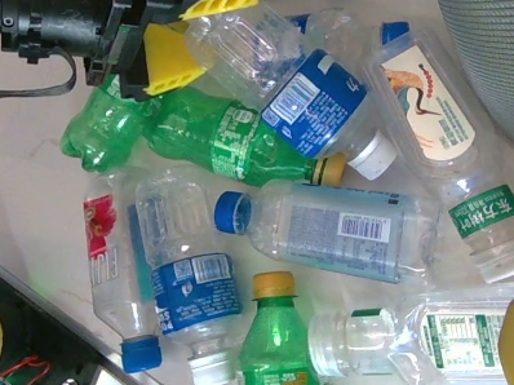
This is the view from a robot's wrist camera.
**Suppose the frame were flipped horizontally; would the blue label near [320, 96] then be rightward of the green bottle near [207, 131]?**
No

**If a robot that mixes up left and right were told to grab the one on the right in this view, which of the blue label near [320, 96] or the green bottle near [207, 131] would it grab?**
The green bottle

